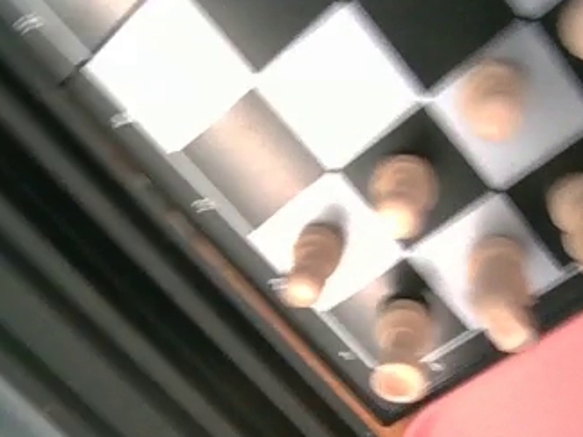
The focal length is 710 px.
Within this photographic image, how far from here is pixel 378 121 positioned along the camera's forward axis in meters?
0.19

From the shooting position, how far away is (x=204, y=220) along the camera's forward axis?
8.22 inches

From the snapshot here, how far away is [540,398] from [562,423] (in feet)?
0.04

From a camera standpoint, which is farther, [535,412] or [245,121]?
[535,412]

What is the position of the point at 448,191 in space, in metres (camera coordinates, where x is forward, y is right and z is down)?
(0.190, 0.043, -0.007)

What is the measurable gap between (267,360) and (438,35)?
0.439 feet

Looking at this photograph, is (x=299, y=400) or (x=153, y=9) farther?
(x=299, y=400)

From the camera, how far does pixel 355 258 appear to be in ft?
0.67

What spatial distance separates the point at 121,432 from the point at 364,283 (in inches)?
4.83

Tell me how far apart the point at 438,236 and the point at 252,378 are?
0.326 ft

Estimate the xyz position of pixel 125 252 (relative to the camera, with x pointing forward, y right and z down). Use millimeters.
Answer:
(246, -56, 12)

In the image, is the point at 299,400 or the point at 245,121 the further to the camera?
the point at 299,400

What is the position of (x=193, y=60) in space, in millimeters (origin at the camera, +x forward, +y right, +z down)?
(190, -25, -41)

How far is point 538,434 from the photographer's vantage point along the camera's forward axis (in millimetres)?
231

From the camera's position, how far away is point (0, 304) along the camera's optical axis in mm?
256

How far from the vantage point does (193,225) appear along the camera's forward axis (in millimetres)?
211

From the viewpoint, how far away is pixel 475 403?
9.08 inches

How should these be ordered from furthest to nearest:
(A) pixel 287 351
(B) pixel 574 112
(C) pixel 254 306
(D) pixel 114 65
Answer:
(A) pixel 287 351 > (C) pixel 254 306 > (D) pixel 114 65 > (B) pixel 574 112

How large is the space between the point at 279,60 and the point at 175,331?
0.369ft

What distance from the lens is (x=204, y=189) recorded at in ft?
0.67

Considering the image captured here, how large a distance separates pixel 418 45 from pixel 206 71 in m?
0.06

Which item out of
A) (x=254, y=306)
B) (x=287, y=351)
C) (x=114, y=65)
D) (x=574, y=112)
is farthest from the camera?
(x=287, y=351)

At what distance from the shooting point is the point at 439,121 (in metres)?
0.18
